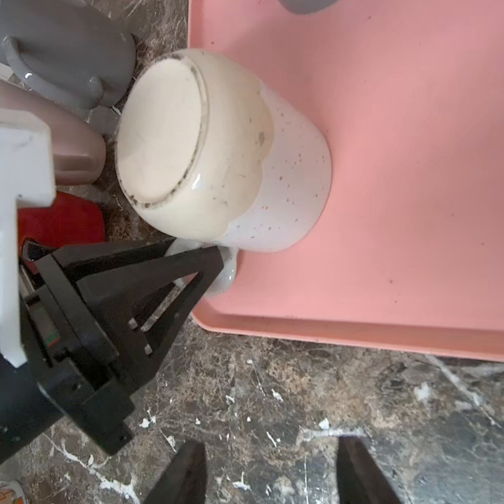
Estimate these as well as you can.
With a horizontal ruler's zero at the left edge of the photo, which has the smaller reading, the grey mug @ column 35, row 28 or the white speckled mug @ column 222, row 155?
the grey mug
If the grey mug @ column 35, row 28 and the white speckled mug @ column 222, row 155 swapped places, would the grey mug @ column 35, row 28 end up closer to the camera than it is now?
yes
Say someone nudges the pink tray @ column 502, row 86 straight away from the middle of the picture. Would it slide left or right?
right
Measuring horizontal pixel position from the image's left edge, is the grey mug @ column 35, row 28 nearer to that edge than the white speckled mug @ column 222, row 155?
yes
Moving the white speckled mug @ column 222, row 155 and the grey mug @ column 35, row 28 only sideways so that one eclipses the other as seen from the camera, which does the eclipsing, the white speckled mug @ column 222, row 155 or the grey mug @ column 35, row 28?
the white speckled mug
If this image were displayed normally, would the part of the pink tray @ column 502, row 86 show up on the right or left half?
right
